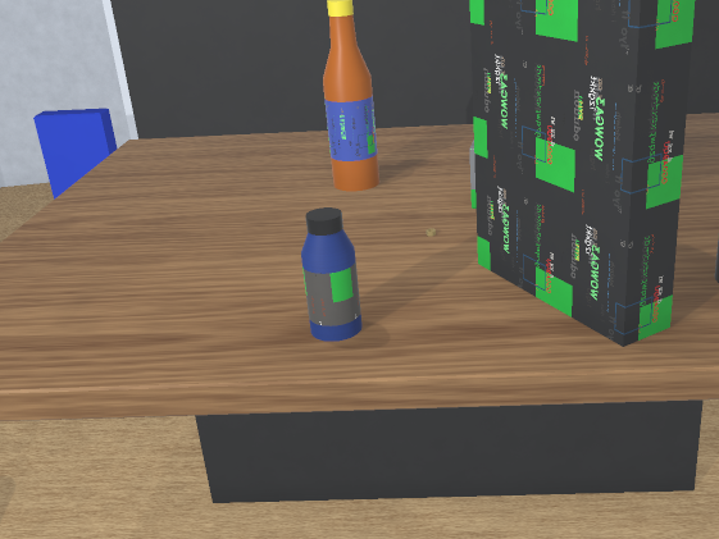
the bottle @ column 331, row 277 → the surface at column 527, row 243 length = 18.5 centimeters
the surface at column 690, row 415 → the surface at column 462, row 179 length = 82.4 centimeters
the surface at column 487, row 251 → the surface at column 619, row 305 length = 18.2 centimeters
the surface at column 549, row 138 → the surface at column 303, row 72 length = 76.7 centimeters
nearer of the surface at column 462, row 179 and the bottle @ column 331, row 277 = the bottle @ column 331, row 277
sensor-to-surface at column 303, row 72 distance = 136.3 centimeters
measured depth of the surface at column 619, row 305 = 64.7 centimeters
